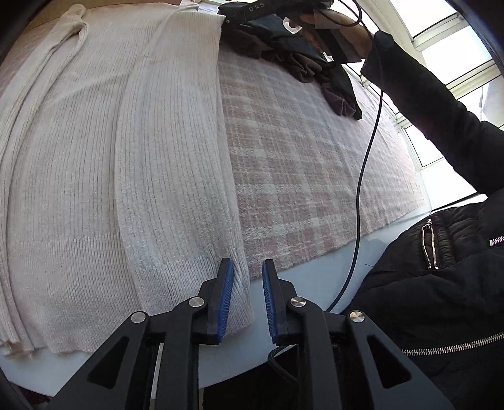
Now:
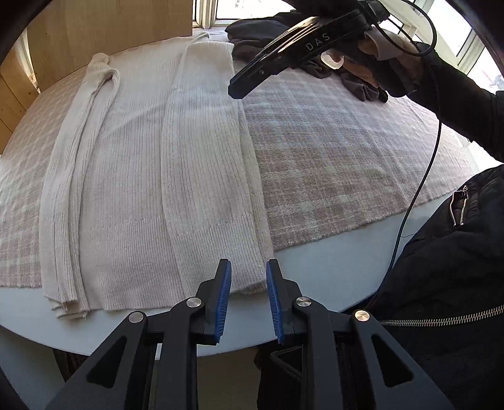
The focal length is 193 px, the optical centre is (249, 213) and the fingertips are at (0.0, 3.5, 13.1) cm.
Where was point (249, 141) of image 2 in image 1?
[225, 142]
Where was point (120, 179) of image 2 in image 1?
[56, 172]
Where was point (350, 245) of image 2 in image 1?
[317, 272]
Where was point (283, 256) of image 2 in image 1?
[257, 286]
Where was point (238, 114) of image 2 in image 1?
[216, 105]
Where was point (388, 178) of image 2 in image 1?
[355, 201]
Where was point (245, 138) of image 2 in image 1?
[222, 138]
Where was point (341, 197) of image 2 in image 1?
[314, 220]
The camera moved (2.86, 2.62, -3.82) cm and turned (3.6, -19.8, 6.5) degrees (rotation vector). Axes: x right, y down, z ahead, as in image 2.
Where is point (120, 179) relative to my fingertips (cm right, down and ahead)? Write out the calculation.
Match in image 1: (56, 172)
Lens distortion: too large to triangulate
Depth ≈ 16.6 cm
Right of the camera ≈ -13.5 cm
Down from the camera ≈ -3.5 cm
From the fingertips = (right, down, depth) - fingertips = (-13.5, -3.5, 16.6) - (0.0, 3.5, 13.1) = (-13.5, -7.0, 3.5) cm
Between the fingers? no
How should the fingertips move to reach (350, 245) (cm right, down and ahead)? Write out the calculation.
Match in image 1: (317, 272)
Lens distortion: large, but it mostly cancels out here
Without the rotation = (317, 272) rotated by (-3.6, 19.8, -6.5) degrees = (419, 286)
Shift in x = 419 - 350 = 69 px
Pixels from centre = 419 - 249 = 170 px
Depth = (focal length · move right - pixels from centre · move ahead) / shift = (193 · 2.86 - 170 · (-3.82)) / 69 = (551.98 - (-649.4)) / 69 = 1201.38 / 69 = 17.4 cm
Right of the camera ≈ 10.1 cm
Down from the camera ≈ 3.2 cm
From the fingertips = (right, down, depth) - fingertips = (10.1, 3.2, 17.4) - (0.0, 3.5, 13.1) = (10.1, -0.3, 4.3) cm
Between the fingers? no
